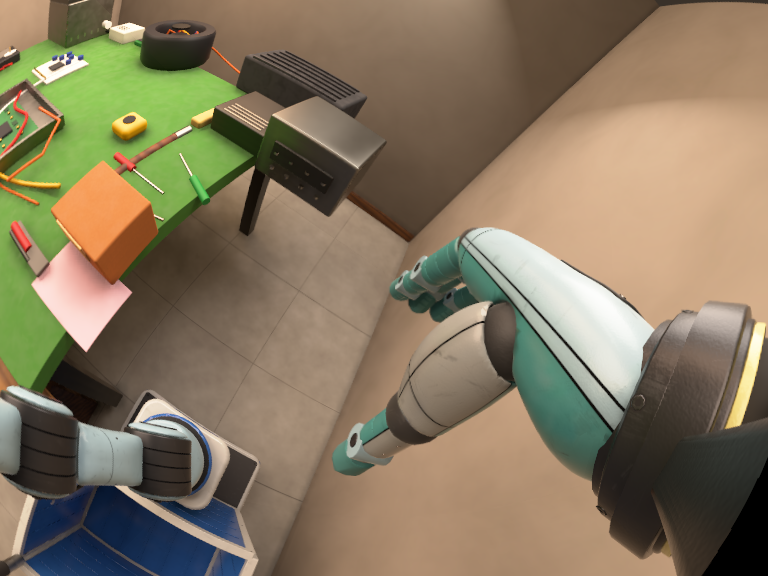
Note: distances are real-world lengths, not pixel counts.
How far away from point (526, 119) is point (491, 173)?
41.8 centimetres

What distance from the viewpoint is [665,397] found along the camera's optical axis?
0.03m

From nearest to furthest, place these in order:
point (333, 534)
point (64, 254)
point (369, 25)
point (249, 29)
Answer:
point (64, 254) → point (333, 534) → point (369, 25) → point (249, 29)

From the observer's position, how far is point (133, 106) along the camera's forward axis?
66.6 centimetres

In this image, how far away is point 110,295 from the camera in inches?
17.76

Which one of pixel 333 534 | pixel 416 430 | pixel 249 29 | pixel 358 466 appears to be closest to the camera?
pixel 416 430

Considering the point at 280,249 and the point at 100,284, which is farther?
the point at 280,249

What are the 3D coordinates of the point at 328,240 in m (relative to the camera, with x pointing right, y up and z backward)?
(-0.368, 0.315, -1.890)

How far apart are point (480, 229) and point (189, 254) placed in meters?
1.63

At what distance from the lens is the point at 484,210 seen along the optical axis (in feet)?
4.33

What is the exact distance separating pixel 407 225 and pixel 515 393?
1815mm

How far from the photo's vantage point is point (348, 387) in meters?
1.48

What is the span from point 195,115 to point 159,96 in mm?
239

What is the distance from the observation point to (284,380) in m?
1.32

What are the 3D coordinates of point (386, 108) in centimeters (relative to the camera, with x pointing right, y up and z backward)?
(1.6, 113.5, -160.3)

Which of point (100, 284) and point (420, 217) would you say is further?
point (420, 217)

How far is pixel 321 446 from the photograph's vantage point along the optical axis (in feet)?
4.10

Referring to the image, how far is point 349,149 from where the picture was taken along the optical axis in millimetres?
786

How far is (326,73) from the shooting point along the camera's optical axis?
1.10m

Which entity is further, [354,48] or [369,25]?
[354,48]

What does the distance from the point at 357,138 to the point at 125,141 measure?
810 mm

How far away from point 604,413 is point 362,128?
1.03 meters

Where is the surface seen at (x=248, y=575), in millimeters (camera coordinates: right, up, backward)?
(-310, -657, -378)
